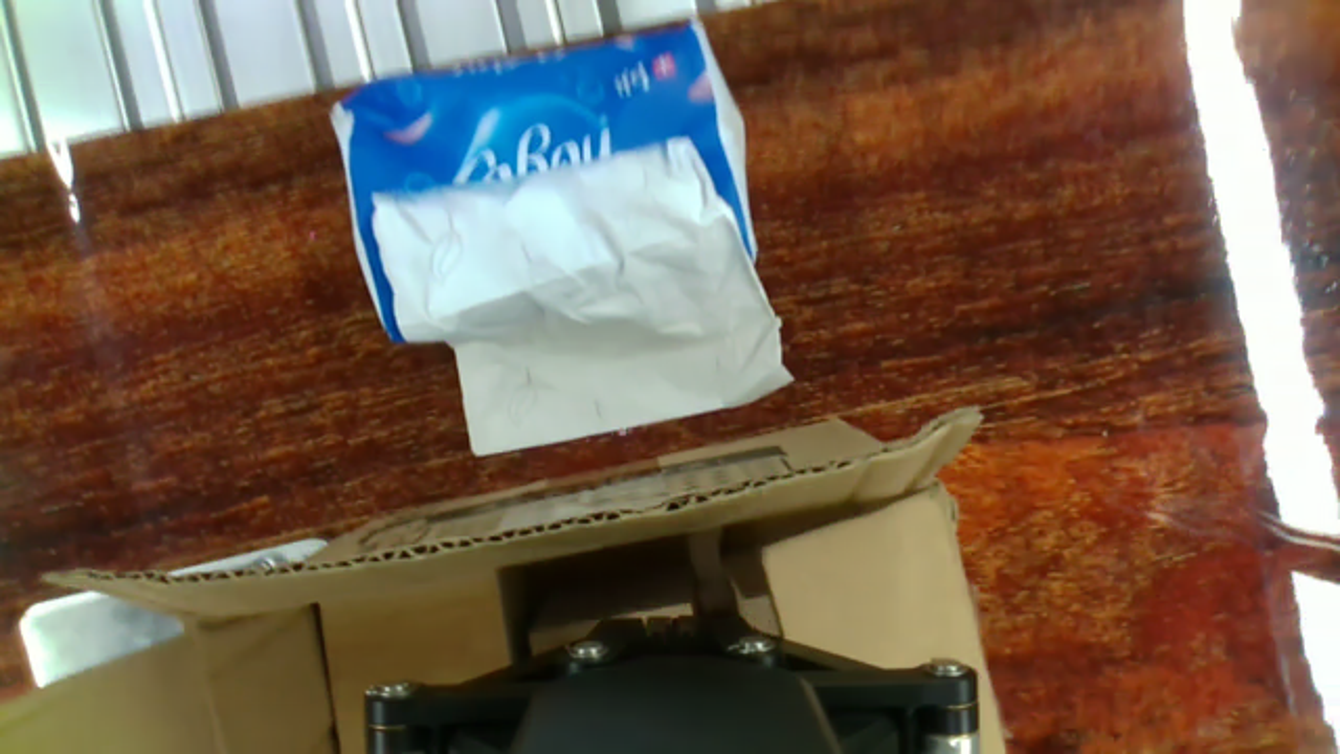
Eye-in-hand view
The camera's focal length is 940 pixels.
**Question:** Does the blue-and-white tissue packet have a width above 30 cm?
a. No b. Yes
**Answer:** a

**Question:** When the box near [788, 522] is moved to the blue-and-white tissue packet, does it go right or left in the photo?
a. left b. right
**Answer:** a

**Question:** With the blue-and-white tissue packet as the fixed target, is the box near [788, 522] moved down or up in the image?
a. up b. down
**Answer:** a

